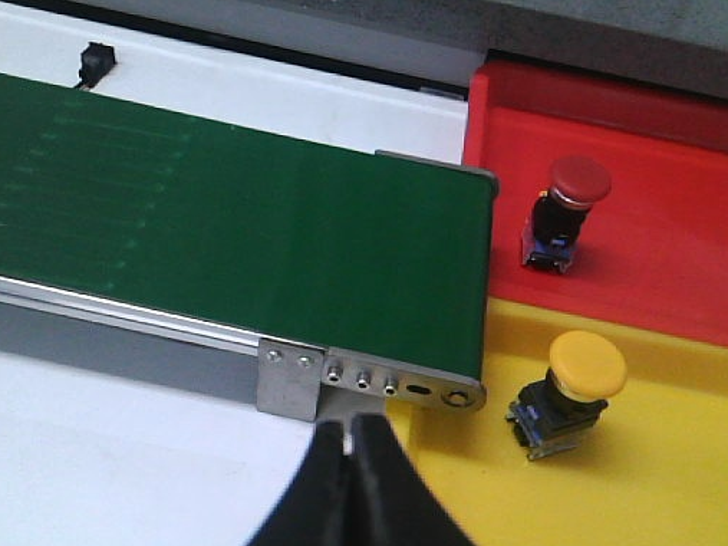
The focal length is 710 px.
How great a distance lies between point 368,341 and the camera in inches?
13.71

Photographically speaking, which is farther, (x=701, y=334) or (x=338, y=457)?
(x=701, y=334)

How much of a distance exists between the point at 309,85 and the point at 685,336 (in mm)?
347

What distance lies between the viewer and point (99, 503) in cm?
34.9

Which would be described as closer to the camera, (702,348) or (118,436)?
(118,436)

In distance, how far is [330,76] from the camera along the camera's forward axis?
601mm

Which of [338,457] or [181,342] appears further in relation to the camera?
[181,342]

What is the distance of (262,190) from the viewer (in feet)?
1.33

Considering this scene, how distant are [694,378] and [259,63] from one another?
41.0cm

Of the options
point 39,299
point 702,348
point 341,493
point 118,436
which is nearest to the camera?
point 341,493

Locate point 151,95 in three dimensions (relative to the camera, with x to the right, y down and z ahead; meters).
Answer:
(-0.167, -0.139, 0.555)

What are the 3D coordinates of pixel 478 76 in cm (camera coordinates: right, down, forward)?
(9.2, -15.7, 57.2)

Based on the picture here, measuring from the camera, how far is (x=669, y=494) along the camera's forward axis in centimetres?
39.1

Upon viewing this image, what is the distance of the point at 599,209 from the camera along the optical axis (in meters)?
0.53

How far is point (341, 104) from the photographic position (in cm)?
58.0

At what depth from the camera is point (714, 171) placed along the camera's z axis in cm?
57.8

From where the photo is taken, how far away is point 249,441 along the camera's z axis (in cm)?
38.1

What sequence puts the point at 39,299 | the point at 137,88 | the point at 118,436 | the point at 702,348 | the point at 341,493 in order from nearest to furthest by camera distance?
the point at 341,493
the point at 39,299
the point at 118,436
the point at 702,348
the point at 137,88

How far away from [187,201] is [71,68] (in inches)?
10.27

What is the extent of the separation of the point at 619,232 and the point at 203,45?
373mm

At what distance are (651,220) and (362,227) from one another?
0.25m

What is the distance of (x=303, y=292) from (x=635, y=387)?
0.22 metres

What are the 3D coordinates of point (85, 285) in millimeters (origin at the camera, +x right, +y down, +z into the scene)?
(-137, 6, 347)
